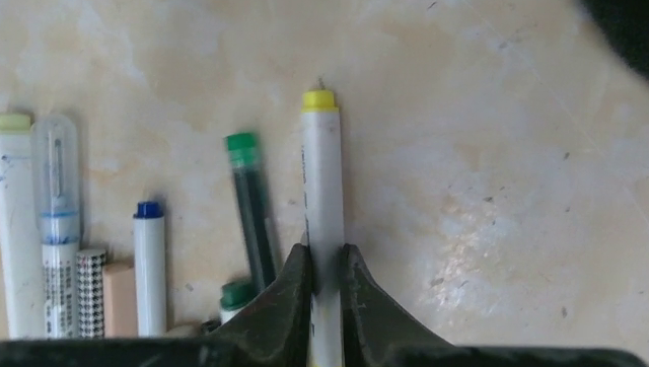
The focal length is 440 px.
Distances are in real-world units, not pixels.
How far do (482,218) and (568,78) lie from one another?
0.174 feet

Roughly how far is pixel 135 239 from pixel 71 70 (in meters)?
0.062

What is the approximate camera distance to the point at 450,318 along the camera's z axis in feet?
0.496

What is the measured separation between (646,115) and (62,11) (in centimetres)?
19.7

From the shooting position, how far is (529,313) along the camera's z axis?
5.84 inches

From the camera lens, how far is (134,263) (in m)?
0.158

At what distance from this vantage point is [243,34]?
0.148 meters

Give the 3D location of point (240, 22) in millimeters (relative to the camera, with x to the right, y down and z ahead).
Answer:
(-27, -53, 147)

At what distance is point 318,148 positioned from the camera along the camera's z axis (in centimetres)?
14.1

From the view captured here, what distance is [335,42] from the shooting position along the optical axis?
0.145 metres

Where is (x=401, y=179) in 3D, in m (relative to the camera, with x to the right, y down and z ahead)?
(0.026, -0.001, 0.148)

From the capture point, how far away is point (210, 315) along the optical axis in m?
0.159

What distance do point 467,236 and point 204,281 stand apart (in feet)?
0.309

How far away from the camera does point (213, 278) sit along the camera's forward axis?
0.517 feet

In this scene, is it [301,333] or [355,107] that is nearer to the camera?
[301,333]

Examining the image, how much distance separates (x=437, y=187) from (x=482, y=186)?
15mm

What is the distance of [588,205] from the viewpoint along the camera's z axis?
0.468 feet

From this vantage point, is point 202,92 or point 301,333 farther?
point 202,92

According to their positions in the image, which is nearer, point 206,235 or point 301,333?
point 301,333

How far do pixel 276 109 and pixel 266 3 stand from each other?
35 millimetres

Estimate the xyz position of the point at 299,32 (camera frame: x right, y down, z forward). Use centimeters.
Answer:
(-0.8, -4.9, 14.6)
